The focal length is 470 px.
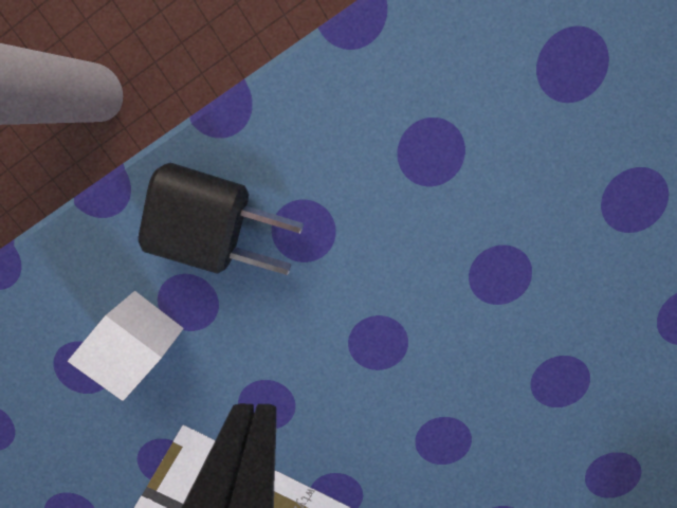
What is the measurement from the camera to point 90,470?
167mm

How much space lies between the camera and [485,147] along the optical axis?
0.134 m

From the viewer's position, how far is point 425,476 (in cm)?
16.6

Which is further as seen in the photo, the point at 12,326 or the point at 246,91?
the point at 12,326

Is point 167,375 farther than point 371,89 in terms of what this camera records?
Yes

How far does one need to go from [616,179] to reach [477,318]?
2.23 inches

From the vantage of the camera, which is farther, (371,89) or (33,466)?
(33,466)

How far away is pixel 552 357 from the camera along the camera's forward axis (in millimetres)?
152

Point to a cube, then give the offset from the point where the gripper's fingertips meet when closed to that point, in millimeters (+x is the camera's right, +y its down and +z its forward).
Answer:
(126, 345), offset (-40, -11, 21)

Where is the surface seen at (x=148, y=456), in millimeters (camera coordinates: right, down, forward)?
(-66, 71, 165)

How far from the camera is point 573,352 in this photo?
0.152 m

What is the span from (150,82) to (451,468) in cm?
76.3

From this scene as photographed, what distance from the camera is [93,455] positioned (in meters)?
0.165

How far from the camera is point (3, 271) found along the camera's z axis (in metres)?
0.146

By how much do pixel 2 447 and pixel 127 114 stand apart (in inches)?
27.85

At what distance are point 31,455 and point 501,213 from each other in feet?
0.584

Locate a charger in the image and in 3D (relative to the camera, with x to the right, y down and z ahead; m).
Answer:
(202, 220), at (-0.036, -0.009, 0.124)

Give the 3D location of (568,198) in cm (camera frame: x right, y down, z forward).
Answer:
(6.7, -1.6, 13.8)

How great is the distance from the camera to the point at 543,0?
0.123 metres
